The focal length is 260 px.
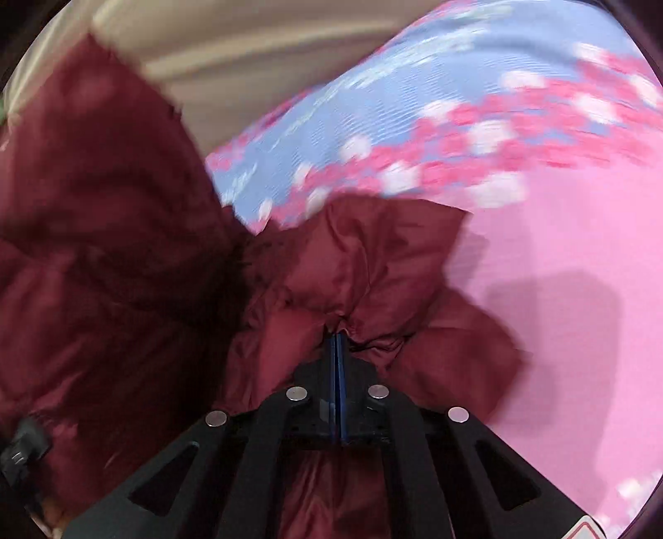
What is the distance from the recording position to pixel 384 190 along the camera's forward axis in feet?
0.769

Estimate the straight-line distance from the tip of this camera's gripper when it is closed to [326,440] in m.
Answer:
0.066

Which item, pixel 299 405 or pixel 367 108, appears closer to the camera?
pixel 299 405

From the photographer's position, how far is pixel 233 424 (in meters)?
0.063

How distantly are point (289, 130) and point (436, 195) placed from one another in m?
0.372

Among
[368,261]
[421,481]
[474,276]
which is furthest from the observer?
[474,276]

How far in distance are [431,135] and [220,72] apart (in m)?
0.432

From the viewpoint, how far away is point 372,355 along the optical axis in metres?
0.118

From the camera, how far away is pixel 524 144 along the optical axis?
0.142 meters

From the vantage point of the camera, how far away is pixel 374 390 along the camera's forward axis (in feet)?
0.249

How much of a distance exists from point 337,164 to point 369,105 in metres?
0.097

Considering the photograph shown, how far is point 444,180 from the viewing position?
0.633 feet

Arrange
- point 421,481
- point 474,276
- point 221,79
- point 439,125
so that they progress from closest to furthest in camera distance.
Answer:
point 421,481 → point 474,276 → point 439,125 → point 221,79

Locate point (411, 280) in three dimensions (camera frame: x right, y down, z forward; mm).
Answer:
(36, 1, 116)

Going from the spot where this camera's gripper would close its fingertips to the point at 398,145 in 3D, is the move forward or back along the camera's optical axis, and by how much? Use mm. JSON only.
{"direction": "forward", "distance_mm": 109}

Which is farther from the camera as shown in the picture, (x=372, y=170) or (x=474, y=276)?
(x=372, y=170)

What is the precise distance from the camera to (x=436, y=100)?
8.57 inches

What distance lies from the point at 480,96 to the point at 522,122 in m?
0.063

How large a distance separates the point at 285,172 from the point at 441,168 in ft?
0.891

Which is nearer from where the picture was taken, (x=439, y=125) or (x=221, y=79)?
(x=439, y=125)

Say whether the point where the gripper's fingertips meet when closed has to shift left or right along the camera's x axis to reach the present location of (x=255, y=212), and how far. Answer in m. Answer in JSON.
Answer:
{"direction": "left", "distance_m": 0.146}

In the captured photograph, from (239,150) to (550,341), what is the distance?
68.7 cm

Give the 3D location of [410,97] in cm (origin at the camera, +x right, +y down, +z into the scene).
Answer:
(9.2, -21.6, 24.2)

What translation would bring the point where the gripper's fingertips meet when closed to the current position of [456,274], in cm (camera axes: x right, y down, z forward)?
(8.2, -3.9, 3.0)

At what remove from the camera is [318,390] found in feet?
0.267

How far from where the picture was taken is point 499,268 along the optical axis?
138 millimetres

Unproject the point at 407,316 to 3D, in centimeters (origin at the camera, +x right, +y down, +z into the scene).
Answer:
(3.5, 1.9, 11.8)
